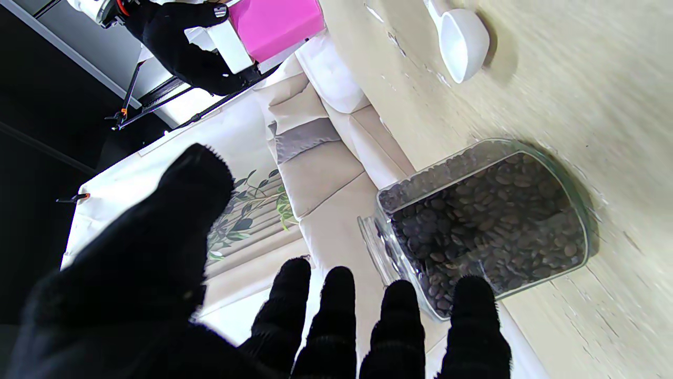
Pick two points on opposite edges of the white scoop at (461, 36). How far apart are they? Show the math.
Real size ≈ 3.6 cm
Opposite edges: (438, 43), (486, 29)
Size in pixels = √((486 - 438)² + (43 - 29)²) = 50 px
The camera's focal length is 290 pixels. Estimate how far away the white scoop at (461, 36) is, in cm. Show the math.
Distance from the camera = focal length × real size / size in pixels = 290 × 3.6 / 50 = 20.9 cm
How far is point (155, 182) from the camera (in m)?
1.029
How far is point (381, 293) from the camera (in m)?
0.552
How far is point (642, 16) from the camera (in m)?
0.104
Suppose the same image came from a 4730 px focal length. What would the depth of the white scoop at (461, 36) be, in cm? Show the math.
Distance from the camera = focal length × real size / size in pixels = 4730 × 3.6 / 50 = 340.6 cm
